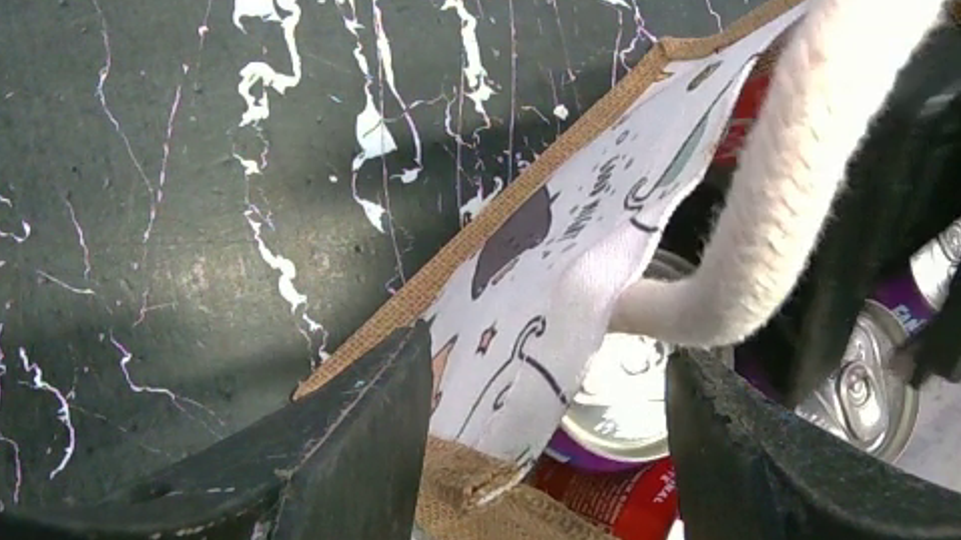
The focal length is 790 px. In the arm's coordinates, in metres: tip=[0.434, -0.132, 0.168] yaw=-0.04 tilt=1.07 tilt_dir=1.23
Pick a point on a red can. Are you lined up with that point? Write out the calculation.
Red can: pixel (632, 506)
Spot straight below the gripper: (543, 352)
Offset right in the picture ≈ 0.050 m
Offset up in the picture ≈ -0.041 m
Picture right, in the arm's axes = (cos(yaw), sin(yaw)) = (cos(-0.04), sin(-0.04)) = (0.999, -0.040)
Picture up, in the arm's axes = (-sin(yaw), cos(yaw)) = (0.040, 0.999)
Move = offset right × picture right + offset up × picture up = 0.050 × (0.999, -0.040) + (-0.041) × (0.040, 0.999) = (0.048, -0.043) m
Target = tip + move = (0.434, -0.132) + (0.048, -0.043) = (0.482, -0.175) m
Length of the move = √(0.048² + (-0.043)²) = 0.064 m
Lined up (within 0.02 m)? 0.064 ≥ 0.02, so no
